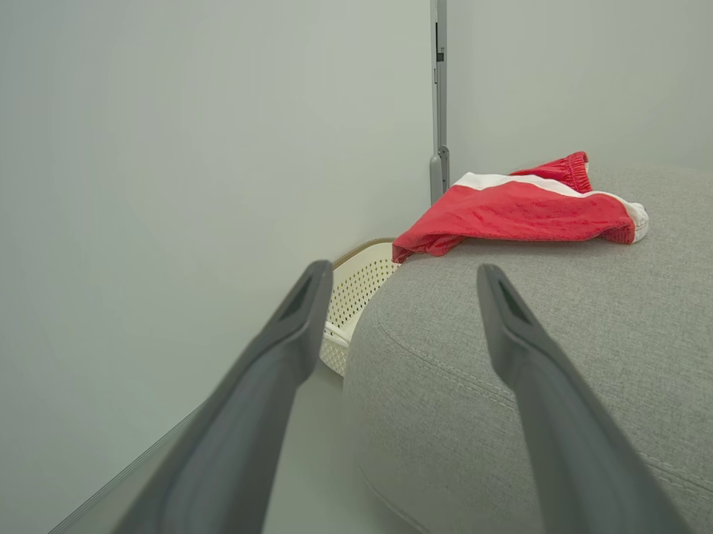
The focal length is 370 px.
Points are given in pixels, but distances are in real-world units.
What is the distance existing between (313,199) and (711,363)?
0.587 m

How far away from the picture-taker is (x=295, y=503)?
0.467m

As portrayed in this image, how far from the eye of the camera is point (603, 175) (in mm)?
461

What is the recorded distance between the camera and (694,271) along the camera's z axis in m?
0.272

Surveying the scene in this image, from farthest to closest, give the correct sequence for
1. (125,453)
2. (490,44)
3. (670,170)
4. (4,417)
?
(490,44), (125,453), (670,170), (4,417)

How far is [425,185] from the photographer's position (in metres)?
0.983

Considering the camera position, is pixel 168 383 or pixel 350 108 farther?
pixel 350 108

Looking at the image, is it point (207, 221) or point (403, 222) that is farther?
point (403, 222)

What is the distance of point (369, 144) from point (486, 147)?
0.425 m

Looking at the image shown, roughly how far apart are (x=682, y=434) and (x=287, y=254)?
0.572 meters

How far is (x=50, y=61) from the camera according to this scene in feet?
1.174

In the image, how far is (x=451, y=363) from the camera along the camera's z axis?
0.278 m

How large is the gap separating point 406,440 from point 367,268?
0.518 meters

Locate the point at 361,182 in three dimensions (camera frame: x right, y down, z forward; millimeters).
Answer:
(10, -180, 765)

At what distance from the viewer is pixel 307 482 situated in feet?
1.601

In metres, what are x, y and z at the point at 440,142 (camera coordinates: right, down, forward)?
(0.248, -0.371, 1.047)

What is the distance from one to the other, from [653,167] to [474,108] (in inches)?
23.11

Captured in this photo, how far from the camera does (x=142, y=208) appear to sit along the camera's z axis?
461 mm

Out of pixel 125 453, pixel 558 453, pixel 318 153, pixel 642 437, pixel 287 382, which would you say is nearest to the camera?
pixel 558 453

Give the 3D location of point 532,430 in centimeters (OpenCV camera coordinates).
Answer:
(3.5, 3.2, 6.9)

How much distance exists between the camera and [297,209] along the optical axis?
25.59 inches

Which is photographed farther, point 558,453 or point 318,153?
point 318,153

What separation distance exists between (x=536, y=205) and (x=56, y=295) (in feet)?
1.676
